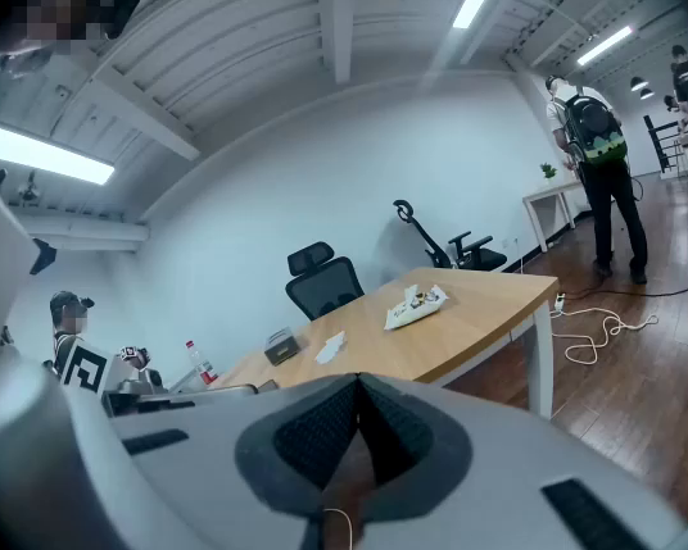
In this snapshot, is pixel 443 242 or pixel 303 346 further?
pixel 443 242

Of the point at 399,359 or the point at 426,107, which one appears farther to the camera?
the point at 426,107

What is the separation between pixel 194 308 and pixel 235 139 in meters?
1.872

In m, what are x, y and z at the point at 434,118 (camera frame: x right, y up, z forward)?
(1.004, 1.814, 1.747)

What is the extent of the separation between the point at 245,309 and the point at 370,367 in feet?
5.910

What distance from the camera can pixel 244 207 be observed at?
1.811 m

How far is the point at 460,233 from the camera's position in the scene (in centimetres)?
181.9

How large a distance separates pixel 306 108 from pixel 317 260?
1.762 meters

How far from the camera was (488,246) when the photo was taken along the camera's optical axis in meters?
1.813

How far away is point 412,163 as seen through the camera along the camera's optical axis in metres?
1.788

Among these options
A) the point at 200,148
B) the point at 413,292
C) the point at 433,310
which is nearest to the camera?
the point at 433,310

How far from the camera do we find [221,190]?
179.5 centimetres

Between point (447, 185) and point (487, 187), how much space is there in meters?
0.535

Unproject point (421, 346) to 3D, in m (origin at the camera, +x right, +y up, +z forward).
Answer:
(0.152, -0.142, 0.350)

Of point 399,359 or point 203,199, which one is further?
point 203,199

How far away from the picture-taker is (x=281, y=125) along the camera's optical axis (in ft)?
5.752

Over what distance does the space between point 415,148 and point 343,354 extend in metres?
2.159

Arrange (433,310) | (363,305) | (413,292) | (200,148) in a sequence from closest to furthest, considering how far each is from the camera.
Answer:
1. (433,310)
2. (413,292)
3. (363,305)
4. (200,148)

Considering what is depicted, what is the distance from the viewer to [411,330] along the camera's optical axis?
1.417ft

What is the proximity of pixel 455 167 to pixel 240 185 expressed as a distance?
7.482ft

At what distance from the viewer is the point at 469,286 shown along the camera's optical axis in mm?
479

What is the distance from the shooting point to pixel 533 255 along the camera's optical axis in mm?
1797

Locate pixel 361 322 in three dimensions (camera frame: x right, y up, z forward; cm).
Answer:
(6.0, -16.7, 66.5)
